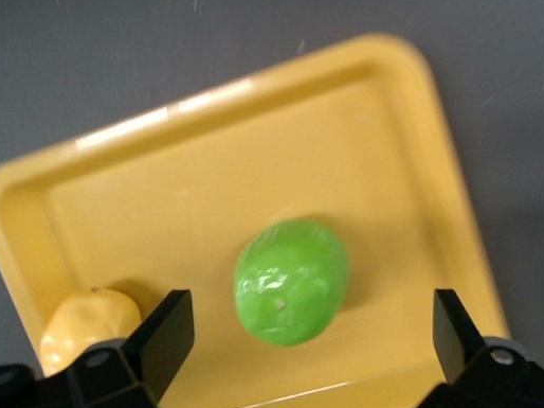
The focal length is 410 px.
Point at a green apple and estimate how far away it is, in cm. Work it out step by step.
Position in the image: (292, 269)
Edges: (235, 282), (347, 282)
Apparent span = 347 − 235 = 112 px
Actual span ≈ 6.4 cm
Distance = focal length × actual span ÷ apparent span = 410 × 6.4 ÷ 112 = 23.4 cm
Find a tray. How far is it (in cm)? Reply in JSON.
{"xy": [144, 208], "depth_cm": 30.5}
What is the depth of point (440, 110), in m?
0.283
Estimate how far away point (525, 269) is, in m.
0.294
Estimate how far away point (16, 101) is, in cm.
30.5
